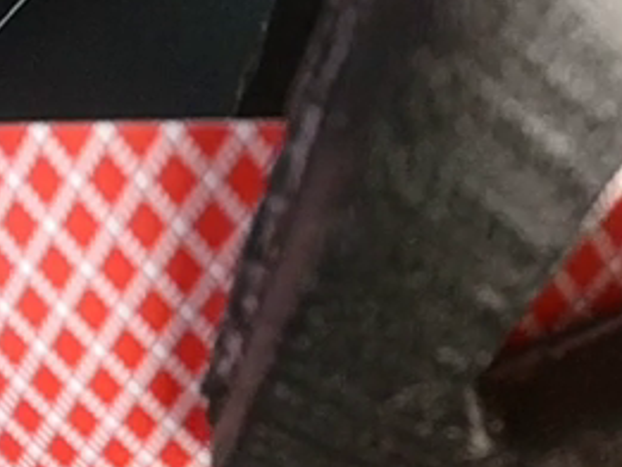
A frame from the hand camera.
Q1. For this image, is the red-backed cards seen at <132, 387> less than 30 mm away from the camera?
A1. no

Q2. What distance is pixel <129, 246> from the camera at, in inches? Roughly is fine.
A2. 2 in

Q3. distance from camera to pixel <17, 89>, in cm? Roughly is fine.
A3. 18 cm

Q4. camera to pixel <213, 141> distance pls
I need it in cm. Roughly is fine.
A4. 5 cm

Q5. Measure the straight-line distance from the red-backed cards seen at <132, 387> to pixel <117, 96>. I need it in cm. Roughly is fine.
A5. 14 cm

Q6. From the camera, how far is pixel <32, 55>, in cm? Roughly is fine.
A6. 17 cm

